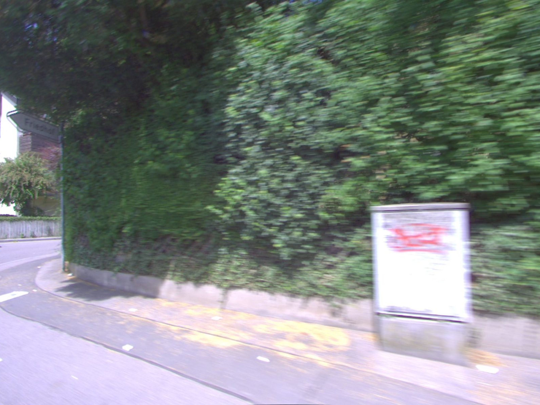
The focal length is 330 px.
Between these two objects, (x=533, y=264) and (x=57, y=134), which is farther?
(x=57, y=134)

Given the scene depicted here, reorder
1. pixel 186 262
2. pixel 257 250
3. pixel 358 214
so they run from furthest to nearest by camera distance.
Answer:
pixel 186 262
pixel 257 250
pixel 358 214

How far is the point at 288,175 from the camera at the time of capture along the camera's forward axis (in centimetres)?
373

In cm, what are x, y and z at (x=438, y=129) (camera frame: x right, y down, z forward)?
(152, -64, 293)

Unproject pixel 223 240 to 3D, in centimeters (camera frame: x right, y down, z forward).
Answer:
(-61, 49, 442)

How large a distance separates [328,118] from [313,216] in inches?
41.1

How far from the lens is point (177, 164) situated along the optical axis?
456 cm

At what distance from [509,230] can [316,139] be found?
2005 millimetres

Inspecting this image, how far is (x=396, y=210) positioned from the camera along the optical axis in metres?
2.98

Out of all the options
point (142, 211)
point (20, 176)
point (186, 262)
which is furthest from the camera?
point (20, 176)

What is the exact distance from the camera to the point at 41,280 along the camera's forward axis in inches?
264

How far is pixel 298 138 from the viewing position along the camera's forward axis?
363cm

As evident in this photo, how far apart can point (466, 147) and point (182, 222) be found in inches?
142

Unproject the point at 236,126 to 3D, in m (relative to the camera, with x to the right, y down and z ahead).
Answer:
(-0.40, -0.87, 4.01)

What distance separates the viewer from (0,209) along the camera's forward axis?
24637 millimetres

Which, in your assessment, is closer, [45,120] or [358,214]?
[358,214]

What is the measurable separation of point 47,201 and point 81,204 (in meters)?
21.4

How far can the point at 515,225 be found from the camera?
114 inches

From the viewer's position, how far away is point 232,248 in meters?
4.36

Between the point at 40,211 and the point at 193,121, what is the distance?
20921 mm

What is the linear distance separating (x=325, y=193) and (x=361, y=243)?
2.14 feet

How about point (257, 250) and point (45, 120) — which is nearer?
point (257, 250)

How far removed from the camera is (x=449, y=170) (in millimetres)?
3000
